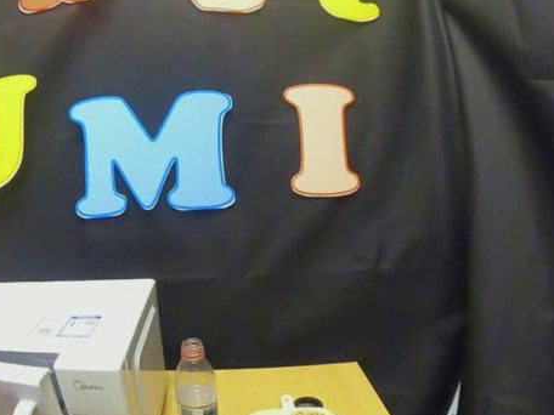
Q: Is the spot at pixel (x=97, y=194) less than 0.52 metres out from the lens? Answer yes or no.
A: no
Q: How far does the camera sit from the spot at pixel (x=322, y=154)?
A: Roughly 0.890 metres.
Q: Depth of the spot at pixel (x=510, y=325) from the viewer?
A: 0.728 metres, roughly.
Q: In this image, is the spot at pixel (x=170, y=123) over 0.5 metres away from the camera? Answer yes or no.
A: yes
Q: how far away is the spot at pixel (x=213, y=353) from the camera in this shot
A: Maybe 0.854 metres.
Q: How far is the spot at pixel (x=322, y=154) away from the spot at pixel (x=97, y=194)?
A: They're about 0.506 metres apart.
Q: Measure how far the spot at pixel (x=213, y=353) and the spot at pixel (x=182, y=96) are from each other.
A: Around 0.678 metres.
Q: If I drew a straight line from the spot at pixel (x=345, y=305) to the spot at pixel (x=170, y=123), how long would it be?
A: Approximately 0.624 metres.
